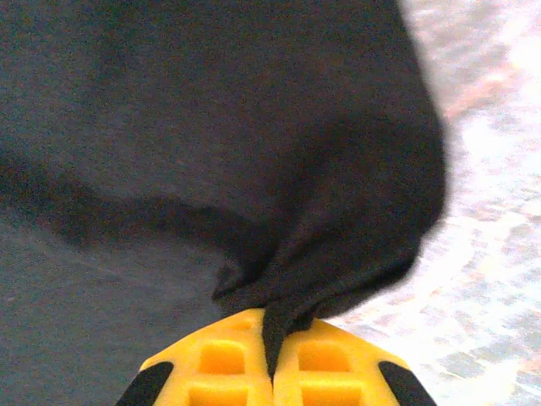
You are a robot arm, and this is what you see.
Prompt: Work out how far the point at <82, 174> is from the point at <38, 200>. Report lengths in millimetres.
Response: 21 mm.

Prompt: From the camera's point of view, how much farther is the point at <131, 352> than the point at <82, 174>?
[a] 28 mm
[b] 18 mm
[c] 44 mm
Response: [c] 44 mm

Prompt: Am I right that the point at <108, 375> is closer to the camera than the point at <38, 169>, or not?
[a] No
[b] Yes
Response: [a] No

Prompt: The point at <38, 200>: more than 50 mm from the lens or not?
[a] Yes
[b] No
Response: [a] Yes

